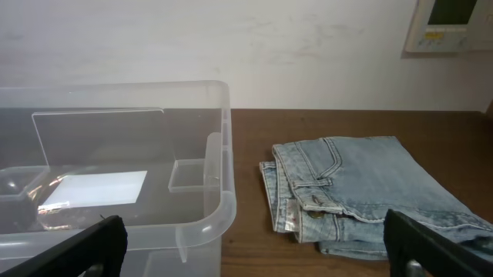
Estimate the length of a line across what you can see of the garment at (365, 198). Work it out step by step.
True span ≈ 22.0 cm
Opposite edges: (268, 198), (454, 198)
Apparent span = 454 - 268 = 186 px
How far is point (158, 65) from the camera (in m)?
0.594
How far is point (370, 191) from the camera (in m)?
0.304
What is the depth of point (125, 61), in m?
0.591
